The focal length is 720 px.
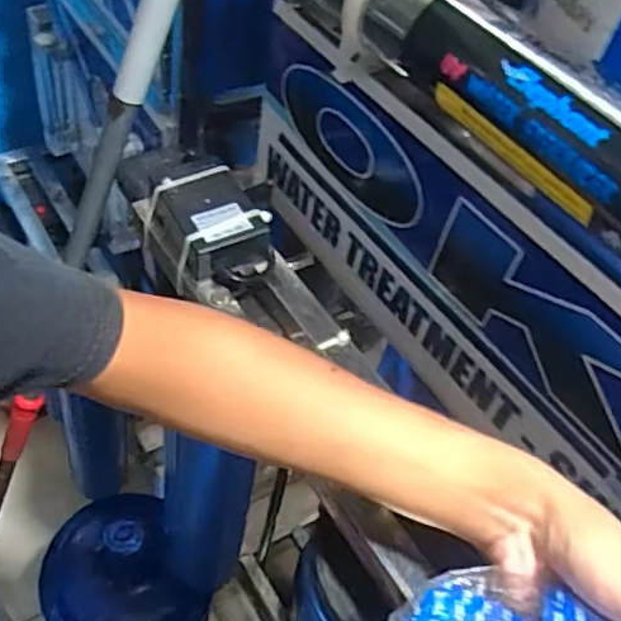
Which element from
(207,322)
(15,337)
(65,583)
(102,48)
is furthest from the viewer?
(65,583)

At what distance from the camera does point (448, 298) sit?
482mm

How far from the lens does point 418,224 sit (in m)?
0.476

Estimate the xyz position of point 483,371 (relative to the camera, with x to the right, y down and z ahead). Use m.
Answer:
(0.111, 0.040, 0.477)

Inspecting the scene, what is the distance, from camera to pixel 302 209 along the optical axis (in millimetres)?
590

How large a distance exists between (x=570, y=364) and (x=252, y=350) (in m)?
0.176

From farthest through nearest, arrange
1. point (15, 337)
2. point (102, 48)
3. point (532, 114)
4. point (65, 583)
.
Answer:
point (65, 583) > point (102, 48) > point (532, 114) > point (15, 337)

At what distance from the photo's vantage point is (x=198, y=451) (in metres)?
1.029

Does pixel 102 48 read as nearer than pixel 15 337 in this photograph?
No

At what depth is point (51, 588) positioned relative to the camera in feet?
3.270

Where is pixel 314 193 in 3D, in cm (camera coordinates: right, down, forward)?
(0.3, -9.3, 56.7)

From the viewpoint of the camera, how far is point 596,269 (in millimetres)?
364

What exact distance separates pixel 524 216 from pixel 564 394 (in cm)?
10.7

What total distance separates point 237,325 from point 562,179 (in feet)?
0.587

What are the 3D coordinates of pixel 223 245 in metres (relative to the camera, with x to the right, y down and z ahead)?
(-0.065, -0.048, 0.527)

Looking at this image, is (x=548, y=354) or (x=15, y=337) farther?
(x=548, y=354)

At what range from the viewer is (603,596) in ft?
1.083

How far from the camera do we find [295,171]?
0.576m

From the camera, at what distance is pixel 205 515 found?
1.009m

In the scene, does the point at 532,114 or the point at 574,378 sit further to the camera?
the point at 574,378

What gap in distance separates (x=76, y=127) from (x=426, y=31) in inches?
26.50

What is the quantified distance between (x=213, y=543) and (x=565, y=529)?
28.83 inches

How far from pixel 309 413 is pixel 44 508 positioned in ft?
4.127
